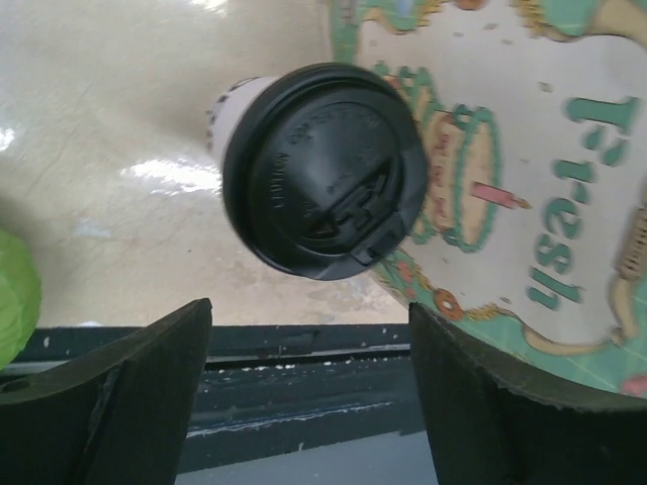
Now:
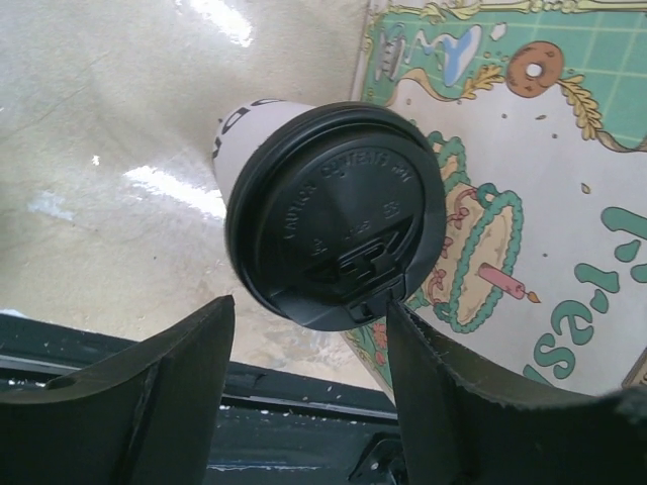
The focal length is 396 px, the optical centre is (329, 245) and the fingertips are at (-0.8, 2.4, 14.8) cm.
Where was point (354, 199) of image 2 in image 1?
[328, 157]
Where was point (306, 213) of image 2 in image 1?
[288, 181]
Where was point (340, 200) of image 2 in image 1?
[315, 161]
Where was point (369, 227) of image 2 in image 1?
[351, 178]
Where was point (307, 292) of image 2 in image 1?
[312, 250]
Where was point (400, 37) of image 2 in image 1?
out of view
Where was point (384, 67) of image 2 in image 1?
[344, 14]
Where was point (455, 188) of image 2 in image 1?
[432, 117]
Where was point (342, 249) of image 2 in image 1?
[331, 204]
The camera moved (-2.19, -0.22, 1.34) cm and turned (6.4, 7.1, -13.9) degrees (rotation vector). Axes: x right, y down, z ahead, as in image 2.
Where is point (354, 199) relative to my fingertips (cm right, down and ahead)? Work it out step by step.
Match in image 1: (328, 157)
Lens distortion: small
Without the rotation = (328, 157) rotated by (-6.4, -7.1, 13.9) degrees = (295, 198)
Shift in x = 295 - 354 = -59 px
Pixels from centre = 295 - 329 = -34 px
Depth = (focal length * move right - pixels from centre * move ahead) / shift = (396 * (-2.19) - (-34) * 1.34) / (-59) = (-867.24 - (-45.56)) / (-59) = -821.68 / (-59) = 13.9 cm
Right of the camera = (x - centre x) * depth / focal length = (354 - 329) * 13.9 / 396 = 0.9 cm
Down from the camera = (y - centre y) * depth / focal length = (199 - 245) * 13.9 / 396 = -1.6 cm
From the fingertips = (right, down, depth) - fingertips = (0.9, -1.6, 13.9) - (-0.8, 2.4, 14.8) = (1.7, -4.0, -0.9) cm
Between the fingers? no
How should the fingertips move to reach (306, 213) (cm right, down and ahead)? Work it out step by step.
Match in image 1: (288, 181)
Lens distortion: small
Without the rotation = (288, 181) rotated by (-6.4, -7.1, 13.9) degrees = (250, 211)
Shift in x = 250 - 306 = -56 px
Pixels from centre = 250 - 329 = -79 px
Depth = (focal length * move right - pixels from centre * move ahead) / shift = (396 * (-2.19) - (-79) * 1.34) / (-56) = (-867.24 - (-105.86)) / (-56) = -761.38 / (-56) = 13.6 cm
Right of the camera = (x - centre x) * depth / focal length = (306 - 329) * 13.6 / 396 = -0.8 cm
Down from the camera = (y - centre y) * depth / focal length = (213 - 245) * 13.6 / 396 = -1.1 cm
From the fingertips = (right, down, depth) - fingertips = (-0.8, -1.1, 13.6) - (-0.8, 2.4, 14.8) = (0.0, -3.5, -1.2) cm
Between the fingers? no
